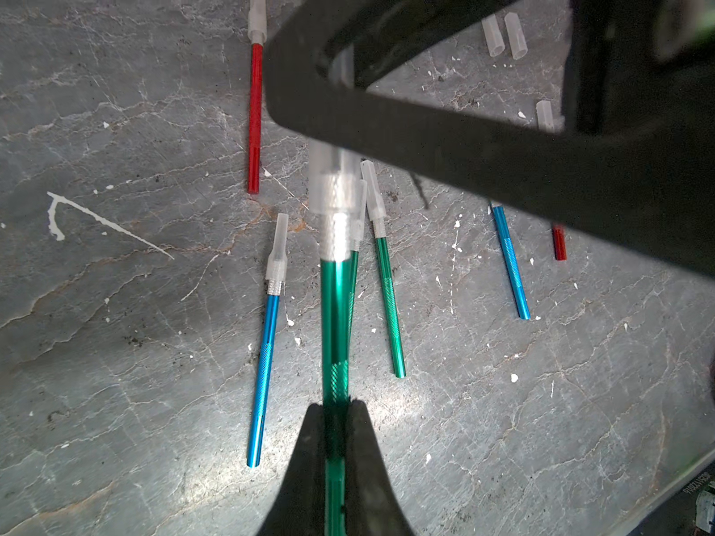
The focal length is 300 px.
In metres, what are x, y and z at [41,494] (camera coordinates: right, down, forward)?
(-0.156, 0.105, 0.142)

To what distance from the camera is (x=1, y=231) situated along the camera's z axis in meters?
0.140

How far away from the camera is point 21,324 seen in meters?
0.142

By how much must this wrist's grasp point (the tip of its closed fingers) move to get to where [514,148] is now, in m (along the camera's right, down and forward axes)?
(0.028, -0.062, -0.055)

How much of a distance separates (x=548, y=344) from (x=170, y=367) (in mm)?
302

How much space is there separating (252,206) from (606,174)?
18.4 cm

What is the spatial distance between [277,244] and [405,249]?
9.9 centimetres

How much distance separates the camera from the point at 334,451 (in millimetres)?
83

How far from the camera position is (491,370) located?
0.846 ft

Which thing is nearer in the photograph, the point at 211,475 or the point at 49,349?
the point at 49,349

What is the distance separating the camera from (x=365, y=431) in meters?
0.081

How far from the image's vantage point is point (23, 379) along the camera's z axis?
0.463 ft

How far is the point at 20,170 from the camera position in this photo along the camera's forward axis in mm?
144

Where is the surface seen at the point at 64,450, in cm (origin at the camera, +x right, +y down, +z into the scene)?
(-15.0, 8.7, 14.6)

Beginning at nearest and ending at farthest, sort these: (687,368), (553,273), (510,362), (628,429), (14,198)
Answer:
1. (14,198)
2. (510,362)
3. (553,273)
4. (628,429)
5. (687,368)

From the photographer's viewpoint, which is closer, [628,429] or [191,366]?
[191,366]

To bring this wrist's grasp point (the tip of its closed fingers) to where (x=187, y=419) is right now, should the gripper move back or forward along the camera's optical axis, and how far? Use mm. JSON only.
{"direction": "forward", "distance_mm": 72}

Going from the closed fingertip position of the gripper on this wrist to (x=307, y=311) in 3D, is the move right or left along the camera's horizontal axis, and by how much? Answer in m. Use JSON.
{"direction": "left", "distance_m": 0.027}

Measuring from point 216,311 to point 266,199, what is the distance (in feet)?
0.241

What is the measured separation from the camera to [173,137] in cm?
17.4

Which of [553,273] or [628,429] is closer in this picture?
[553,273]

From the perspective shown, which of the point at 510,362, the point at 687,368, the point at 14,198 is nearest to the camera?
the point at 14,198

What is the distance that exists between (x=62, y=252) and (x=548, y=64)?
432 mm

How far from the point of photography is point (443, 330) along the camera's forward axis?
0.242m

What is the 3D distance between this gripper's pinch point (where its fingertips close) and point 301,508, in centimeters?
3.7

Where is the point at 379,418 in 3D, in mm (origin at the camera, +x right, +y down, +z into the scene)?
(14, 98, 216)

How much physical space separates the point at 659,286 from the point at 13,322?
1.809 feet
